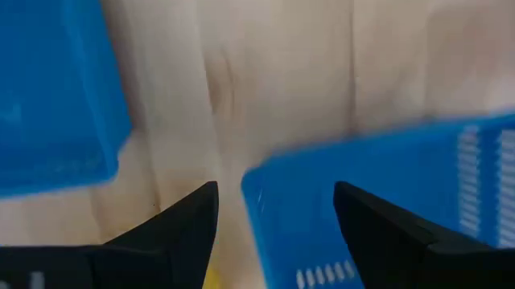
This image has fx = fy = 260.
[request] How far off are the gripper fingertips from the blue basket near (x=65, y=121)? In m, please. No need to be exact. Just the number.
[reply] 0.15
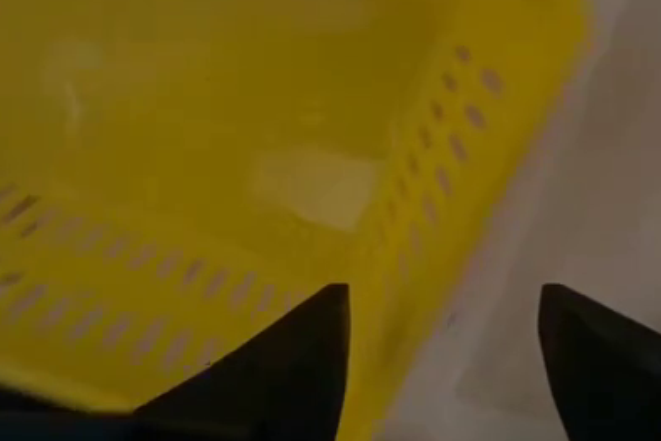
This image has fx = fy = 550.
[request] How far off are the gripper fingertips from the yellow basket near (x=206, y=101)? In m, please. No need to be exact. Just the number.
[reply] 0.09
